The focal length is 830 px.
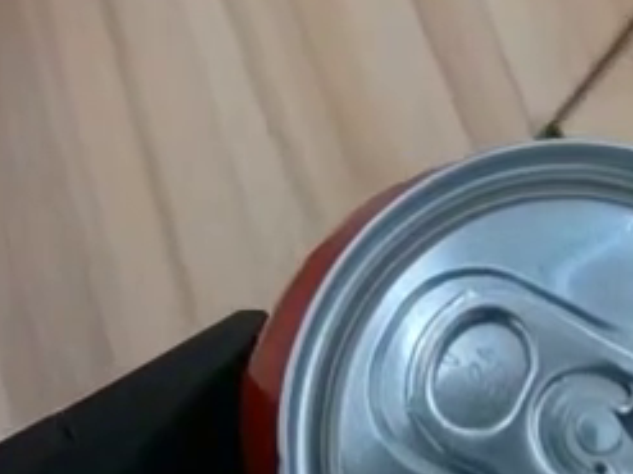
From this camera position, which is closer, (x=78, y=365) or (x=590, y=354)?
(x=590, y=354)

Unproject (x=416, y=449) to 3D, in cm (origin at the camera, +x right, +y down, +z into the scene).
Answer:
(0.9, 1.8, 7.1)

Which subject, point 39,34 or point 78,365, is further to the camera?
point 39,34

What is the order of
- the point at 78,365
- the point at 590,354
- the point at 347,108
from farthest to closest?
the point at 347,108, the point at 78,365, the point at 590,354

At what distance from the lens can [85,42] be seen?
0.261 metres

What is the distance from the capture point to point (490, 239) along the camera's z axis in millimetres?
76

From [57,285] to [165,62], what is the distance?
0.073 m

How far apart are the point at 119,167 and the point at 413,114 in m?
0.089

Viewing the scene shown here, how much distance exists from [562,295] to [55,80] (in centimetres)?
21.4

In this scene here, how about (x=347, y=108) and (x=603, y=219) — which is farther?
(x=347, y=108)

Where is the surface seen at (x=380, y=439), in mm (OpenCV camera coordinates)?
(6, 17, 71)

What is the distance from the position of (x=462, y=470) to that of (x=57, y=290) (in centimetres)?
19.0

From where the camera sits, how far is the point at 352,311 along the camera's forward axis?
0.075m

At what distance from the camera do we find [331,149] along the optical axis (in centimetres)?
25.6

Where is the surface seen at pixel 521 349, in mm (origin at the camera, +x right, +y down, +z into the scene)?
(18, 10, 72)

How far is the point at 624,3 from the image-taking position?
10.81 inches

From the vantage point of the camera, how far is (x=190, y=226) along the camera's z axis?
0.814 feet

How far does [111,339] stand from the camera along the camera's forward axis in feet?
0.784

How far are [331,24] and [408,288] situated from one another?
0.205m

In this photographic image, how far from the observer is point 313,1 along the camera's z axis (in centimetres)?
26.9

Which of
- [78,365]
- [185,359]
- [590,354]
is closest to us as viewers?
[590,354]

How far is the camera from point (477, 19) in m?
0.270
